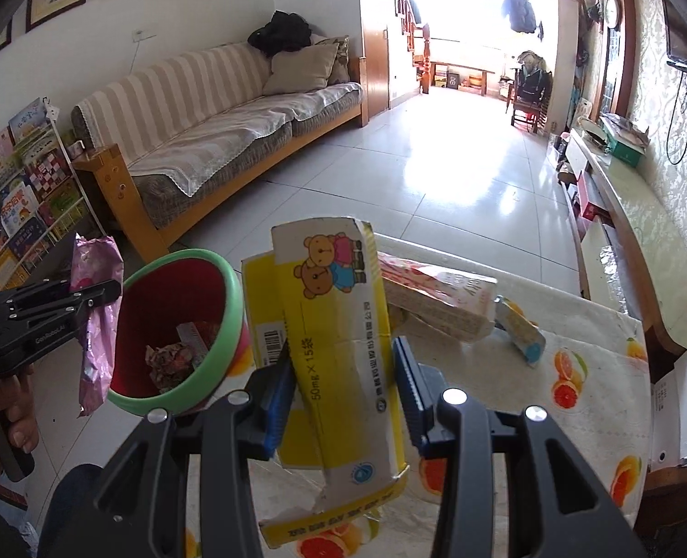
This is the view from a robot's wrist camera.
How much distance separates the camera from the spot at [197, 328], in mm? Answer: 437 mm.
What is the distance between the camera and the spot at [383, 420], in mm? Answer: 93 mm.
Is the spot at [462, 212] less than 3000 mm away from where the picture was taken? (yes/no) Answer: Yes.
